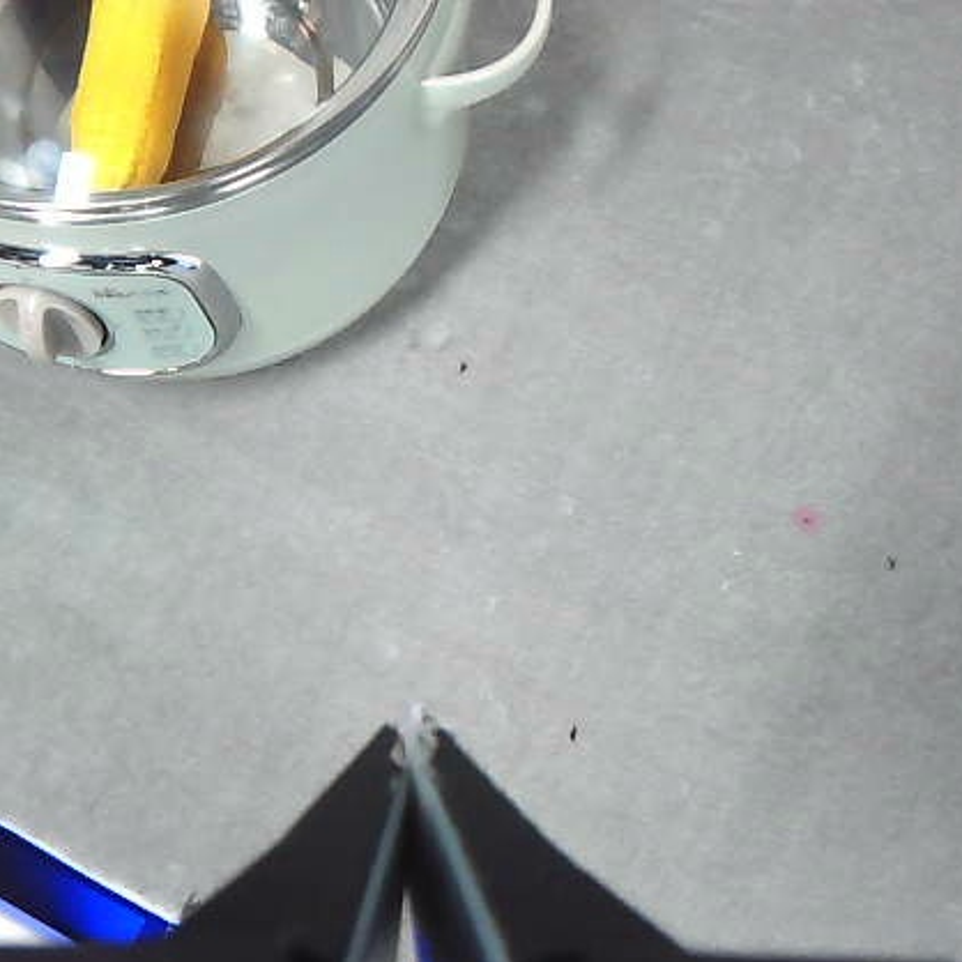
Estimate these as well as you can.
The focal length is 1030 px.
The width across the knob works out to 36 mm.
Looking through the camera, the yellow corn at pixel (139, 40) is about 399 mm away.
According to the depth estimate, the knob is 372 mm from the camera.
